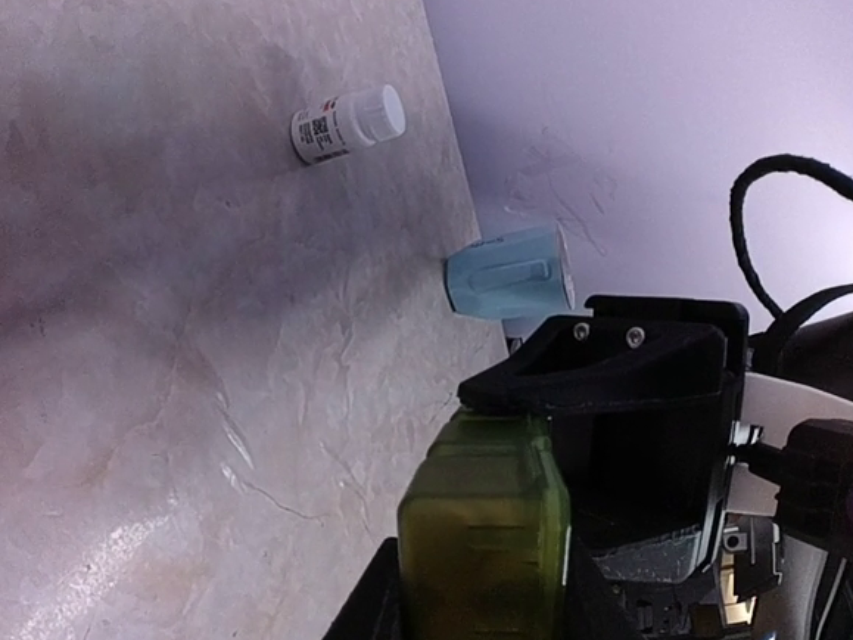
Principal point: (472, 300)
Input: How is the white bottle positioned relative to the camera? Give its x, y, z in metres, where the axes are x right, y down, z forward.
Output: (-0.064, -0.094, 0.257)
